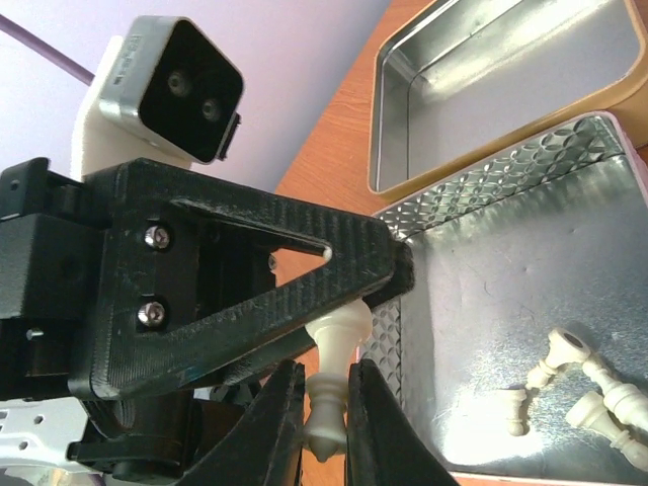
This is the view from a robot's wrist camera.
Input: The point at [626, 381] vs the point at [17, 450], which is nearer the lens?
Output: Of the point at [626, 381] and the point at [17, 450], the camera is closer to the point at [626, 381].
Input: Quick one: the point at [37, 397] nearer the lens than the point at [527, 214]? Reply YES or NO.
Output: YES
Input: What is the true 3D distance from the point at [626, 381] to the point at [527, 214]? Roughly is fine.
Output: The estimated distance from the point at [527, 214] to the point at [626, 381] is 0.11m.
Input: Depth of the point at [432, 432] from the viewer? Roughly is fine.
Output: Looking through the camera, the point at [432, 432] is about 0.25m away.
